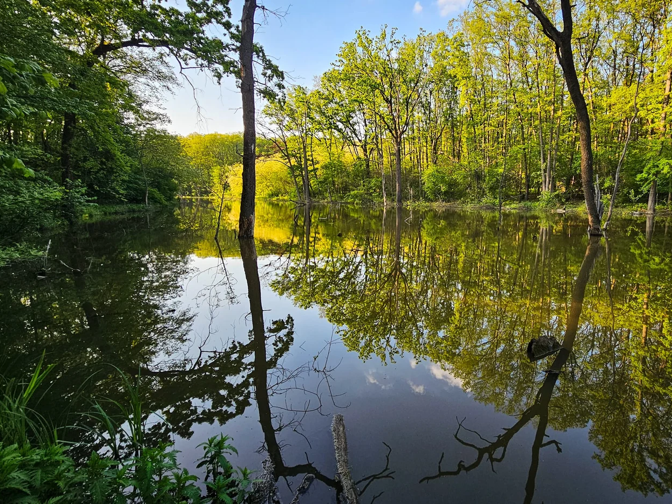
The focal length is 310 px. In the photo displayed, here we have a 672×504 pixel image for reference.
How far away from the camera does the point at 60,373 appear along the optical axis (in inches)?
141

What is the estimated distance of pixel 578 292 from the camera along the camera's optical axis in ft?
20.0

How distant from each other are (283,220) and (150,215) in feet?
38.0

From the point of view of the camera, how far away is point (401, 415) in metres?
2.93

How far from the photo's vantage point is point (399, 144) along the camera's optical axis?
25.3 metres

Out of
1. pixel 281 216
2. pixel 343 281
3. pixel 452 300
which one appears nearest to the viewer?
pixel 452 300

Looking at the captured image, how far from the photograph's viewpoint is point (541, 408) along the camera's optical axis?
2945 mm

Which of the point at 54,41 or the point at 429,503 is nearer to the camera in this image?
the point at 429,503

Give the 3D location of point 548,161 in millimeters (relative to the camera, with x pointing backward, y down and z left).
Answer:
(-23880, -7031, -16484)

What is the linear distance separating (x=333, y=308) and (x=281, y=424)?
9.85 feet

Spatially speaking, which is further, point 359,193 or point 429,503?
point 359,193

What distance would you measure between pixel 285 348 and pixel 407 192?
118 feet

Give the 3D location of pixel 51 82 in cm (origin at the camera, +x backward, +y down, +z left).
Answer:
(-205, -109, 183)

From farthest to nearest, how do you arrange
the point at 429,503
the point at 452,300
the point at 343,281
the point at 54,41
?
the point at 54,41
the point at 343,281
the point at 452,300
the point at 429,503

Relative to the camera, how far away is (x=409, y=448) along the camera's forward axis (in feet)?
8.23

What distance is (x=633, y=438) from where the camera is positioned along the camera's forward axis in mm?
2521

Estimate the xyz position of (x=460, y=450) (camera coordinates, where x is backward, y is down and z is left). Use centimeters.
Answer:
(-248, 159, -100)

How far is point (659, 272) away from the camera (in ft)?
23.3

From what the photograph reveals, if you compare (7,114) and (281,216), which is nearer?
(7,114)

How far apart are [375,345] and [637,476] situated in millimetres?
2719

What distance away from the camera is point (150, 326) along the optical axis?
5.01 m

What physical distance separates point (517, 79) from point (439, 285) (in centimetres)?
2916

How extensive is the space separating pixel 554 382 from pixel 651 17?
23.5m
